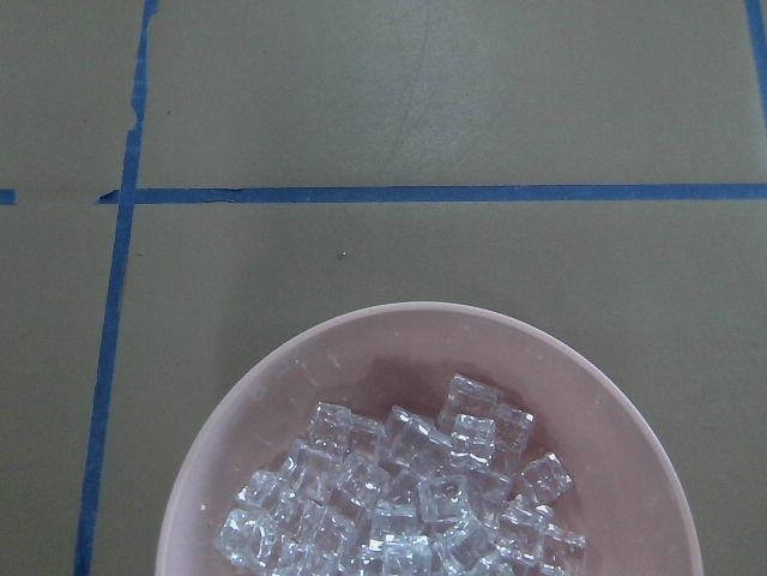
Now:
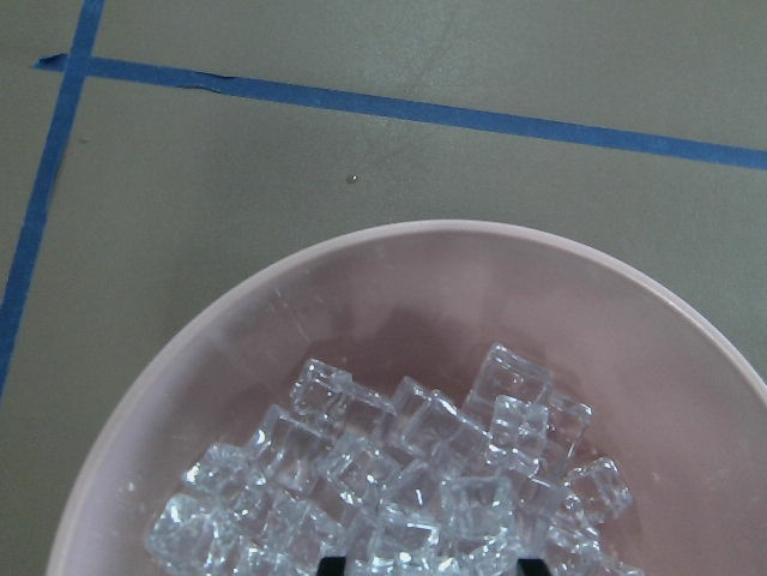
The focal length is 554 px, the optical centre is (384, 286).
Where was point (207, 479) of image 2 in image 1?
[253, 496]
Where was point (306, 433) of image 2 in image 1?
[320, 457]
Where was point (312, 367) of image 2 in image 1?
[319, 409]
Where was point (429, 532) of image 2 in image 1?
[409, 519]
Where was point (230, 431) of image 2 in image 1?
[267, 459]
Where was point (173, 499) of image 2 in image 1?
[231, 513]
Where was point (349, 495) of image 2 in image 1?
[356, 499]
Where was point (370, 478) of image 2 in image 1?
[369, 485]
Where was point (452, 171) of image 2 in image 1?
[417, 238]
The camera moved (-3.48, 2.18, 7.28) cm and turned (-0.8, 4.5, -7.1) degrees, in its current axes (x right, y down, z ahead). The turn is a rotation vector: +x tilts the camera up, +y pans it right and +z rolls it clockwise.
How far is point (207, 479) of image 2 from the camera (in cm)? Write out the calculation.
Match in image 1: (253, 496)
Lens distortion: small
Corrected for the turn = (253, 496) rotated by (0.8, -4.5, 7.1) degrees = (182, 471)
Parallax in x = 182 - 207 = -25 px
Pixels from centre = 182 - 384 = -202 px
Depth = (focal length * move right - pixels from centre * move ahead) / parallax = (554 * (-3.48) - (-202) * 7.28) / (-25) = (-1927.92 - (-1470.56)) / (-25) = -457.36 / (-25) = 18.3 cm
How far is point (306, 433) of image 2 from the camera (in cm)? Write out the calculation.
Match in image 1: (320, 457)
Lens distortion: small
Corrected for the turn = (320, 457) rotated by (0.8, -4.5, 7.1) degrees = (255, 439)
Parallax in x = 255 - 306 = -51 px
Pixels from centre = 255 - 384 = -129 px
Depth = (focal length * move right - pixels from centre * move ahead) / parallax = (554 * (-3.48) - (-129) * 7.28) / (-51) = (-1927.92 - (-939.12)) / (-51) = -988.8 / (-51) = 19.4 cm
